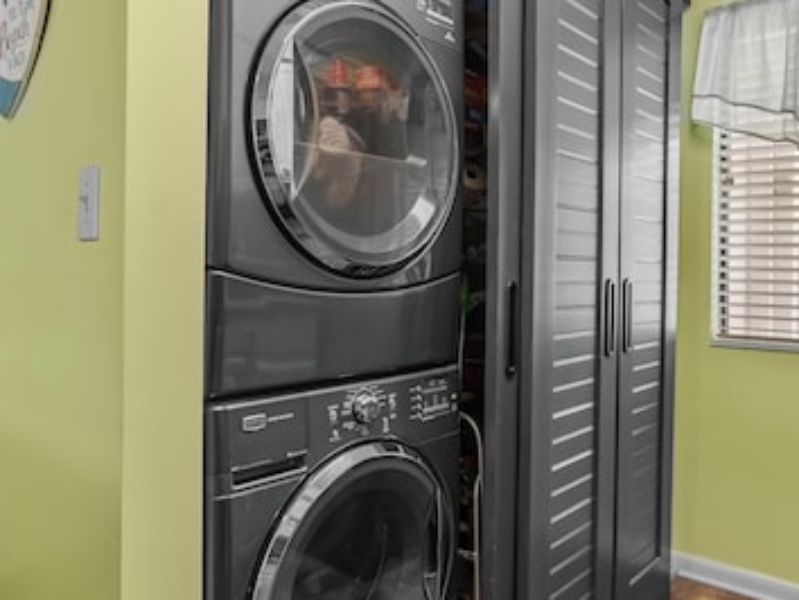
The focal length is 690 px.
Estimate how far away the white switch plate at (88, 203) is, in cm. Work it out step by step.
Opposite edges: (89, 164), (88, 242)
Actual span ≈ 12.9 cm
Apparent span = √((89 − 88)² + (242 − 164)²) = 78 px
Distance = focal length × actual span ÷ apparent span = 690 × 12.9 ÷ 78 = 114.1 cm
